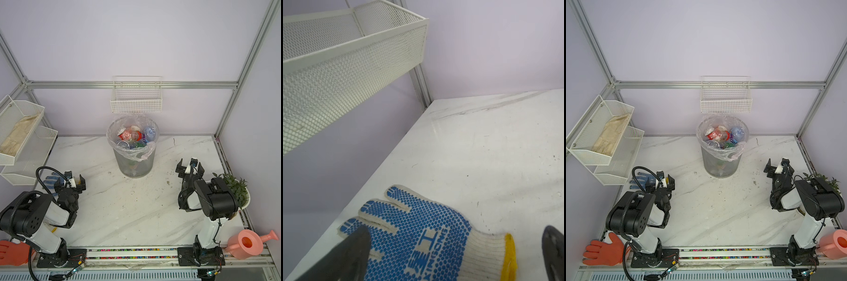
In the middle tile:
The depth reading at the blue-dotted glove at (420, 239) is 19.7 centimeters.
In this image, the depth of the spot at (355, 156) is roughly 35.7 centimeters.
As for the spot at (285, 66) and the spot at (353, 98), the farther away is the spot at (353, 98).
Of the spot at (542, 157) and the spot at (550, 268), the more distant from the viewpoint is the spot at (542, 157).
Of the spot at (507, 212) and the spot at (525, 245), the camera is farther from the spot at (507, 212).
